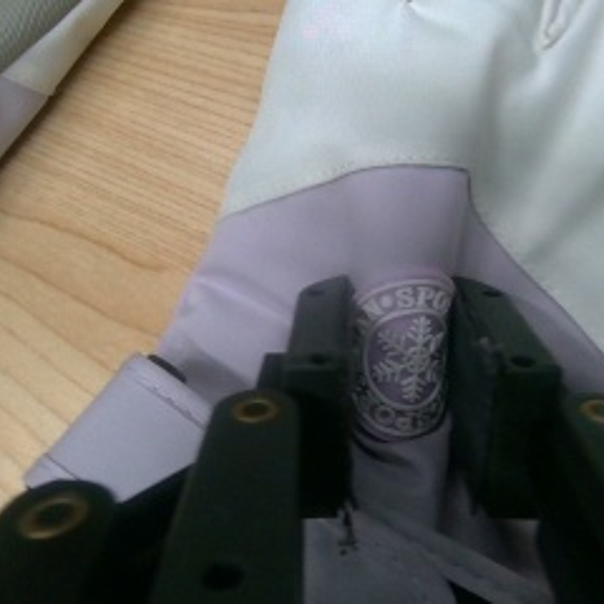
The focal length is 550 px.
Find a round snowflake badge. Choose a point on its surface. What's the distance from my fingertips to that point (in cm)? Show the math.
Where the fingertips would meet: pixel (387, 333), depth ≈ 11.2 cm
Round snowflake badge: pixel (398, 396), depth ≈ 9.3 cm
Ahead = object depth - fingertip depth = 9.3 - 11.2 = -1.9 cm
Right of the fingertips ≈ 0.1 cm
Down from the fingertips ≈ 1.0 cm
Total distance = √(ahead² + right² + down²) = √((-1.9)² + 0.1² + 1.0²) = 2.1 cm
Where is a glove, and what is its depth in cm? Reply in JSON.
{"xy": [539, 147], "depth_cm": 10.7}
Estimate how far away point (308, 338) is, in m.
0.081
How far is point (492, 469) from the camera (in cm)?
7.6
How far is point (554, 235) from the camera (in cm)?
10.7
